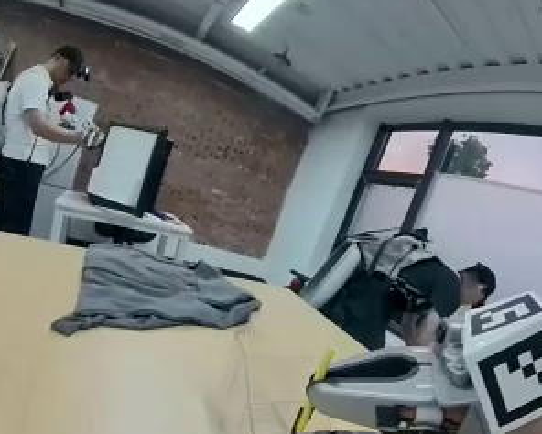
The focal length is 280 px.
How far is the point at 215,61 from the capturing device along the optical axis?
3.340 metres

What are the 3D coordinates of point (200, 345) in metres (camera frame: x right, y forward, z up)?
(-0.136, 0.469, -0.224)

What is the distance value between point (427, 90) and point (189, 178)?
2.910m

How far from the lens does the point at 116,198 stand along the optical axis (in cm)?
149.8

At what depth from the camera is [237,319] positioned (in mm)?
591

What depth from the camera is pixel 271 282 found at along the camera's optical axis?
13.100ft

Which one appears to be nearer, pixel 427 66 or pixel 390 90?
pixel 427 66

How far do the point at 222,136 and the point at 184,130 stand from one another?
49.3 cm

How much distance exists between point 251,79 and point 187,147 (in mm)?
1145

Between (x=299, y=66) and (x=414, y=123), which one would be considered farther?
(x=299, y=66)

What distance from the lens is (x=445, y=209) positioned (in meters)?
2.328

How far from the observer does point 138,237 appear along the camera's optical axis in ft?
9.531

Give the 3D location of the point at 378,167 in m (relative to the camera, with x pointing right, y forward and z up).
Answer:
(1.296, 3.358, 0.661)

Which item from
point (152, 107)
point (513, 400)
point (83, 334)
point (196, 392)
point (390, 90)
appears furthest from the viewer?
point (152, 107)

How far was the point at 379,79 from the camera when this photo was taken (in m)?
3.082

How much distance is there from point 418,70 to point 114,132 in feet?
8.869

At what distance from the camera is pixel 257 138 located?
13.143 feet

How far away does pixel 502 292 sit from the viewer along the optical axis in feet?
5.299

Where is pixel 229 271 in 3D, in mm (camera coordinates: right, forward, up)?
(-614, 4048, -780)

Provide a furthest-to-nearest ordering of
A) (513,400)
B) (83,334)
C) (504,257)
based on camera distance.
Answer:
(504,257) → (83,334) → (513,400)

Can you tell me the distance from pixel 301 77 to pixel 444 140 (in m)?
2.100

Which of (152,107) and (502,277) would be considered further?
(152,107)

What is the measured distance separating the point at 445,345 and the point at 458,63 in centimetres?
292.7
